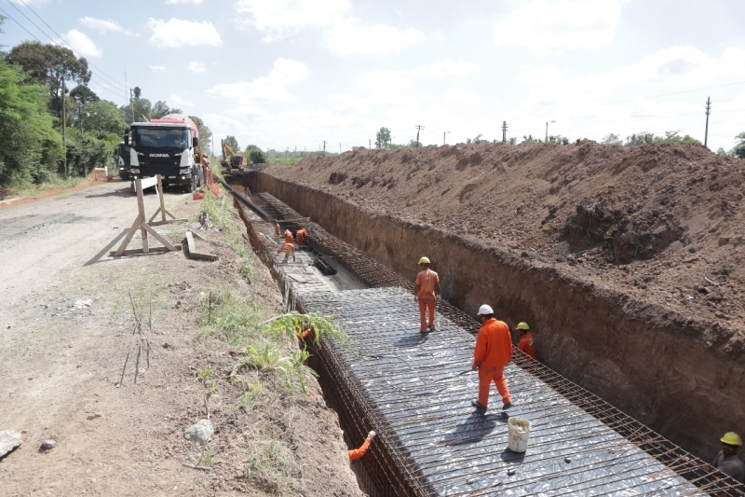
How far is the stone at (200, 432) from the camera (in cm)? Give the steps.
Edges: (184, 432), (214, 432)
Actual span: about 23.3 cm
Span in the image = 214 - 184 = 30 px
Focal length: about 470 px
Distance = focal length * actual span / span in the image = 470 * 23.3 / 30 = 365.0 cm
